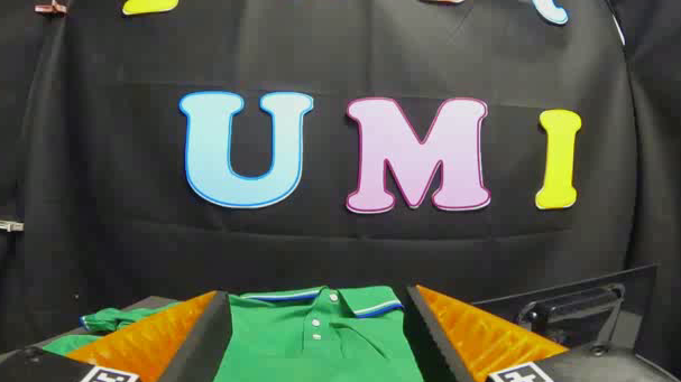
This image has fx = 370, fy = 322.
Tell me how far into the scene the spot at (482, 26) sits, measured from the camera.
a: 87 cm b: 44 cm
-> a: 87 cm
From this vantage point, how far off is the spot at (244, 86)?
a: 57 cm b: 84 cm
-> b: 84 cm
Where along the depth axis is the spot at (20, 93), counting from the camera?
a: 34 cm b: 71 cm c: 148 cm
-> b: 71 cm
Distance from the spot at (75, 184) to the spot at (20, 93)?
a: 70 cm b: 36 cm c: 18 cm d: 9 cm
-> b: 36 cm
